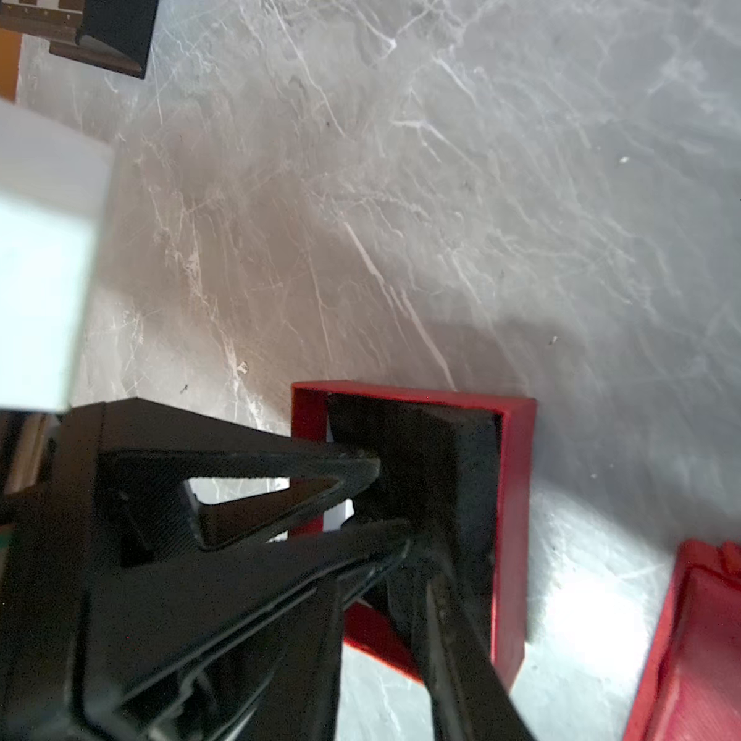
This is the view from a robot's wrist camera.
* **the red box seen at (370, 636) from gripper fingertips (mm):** 57
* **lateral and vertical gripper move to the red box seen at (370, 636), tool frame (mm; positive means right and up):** (-6, -52)
